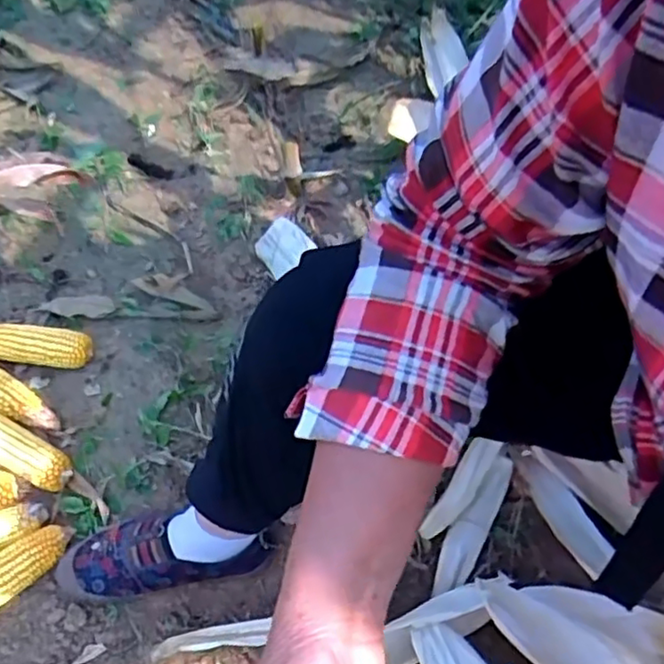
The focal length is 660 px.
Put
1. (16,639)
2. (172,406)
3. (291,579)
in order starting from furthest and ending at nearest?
(172,406), (16,639), (291,579)

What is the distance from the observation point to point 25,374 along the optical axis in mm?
894

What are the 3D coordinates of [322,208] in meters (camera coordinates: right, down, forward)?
(-0.019, -0.196, 1.081)

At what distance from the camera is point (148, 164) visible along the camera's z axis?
3.873 feet

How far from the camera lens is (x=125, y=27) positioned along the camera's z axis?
1.513m

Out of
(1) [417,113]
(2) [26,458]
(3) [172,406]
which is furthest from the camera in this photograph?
(1) [417,113]

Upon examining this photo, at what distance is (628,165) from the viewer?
10.28 inches

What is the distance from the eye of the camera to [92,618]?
0.701 m

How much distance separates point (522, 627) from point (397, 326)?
47.4 centimetres

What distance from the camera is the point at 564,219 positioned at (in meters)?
0.304

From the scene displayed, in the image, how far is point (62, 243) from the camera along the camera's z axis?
1.066 meters

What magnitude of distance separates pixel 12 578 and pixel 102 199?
25.45 inches

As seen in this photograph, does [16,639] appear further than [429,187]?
Yes

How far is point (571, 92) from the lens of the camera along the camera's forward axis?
261 mm

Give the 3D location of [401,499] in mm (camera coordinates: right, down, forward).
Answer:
(33, 81, 313)

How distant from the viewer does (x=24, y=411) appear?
0.825 m

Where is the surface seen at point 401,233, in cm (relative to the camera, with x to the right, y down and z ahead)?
(3.5, -5.0, 35.0)

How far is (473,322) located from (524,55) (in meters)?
0.126

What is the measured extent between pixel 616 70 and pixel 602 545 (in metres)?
0.614

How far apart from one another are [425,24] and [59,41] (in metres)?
0.917

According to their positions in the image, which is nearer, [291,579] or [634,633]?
[291,579]

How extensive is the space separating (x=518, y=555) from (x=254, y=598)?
0.306 m

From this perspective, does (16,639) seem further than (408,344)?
Yes
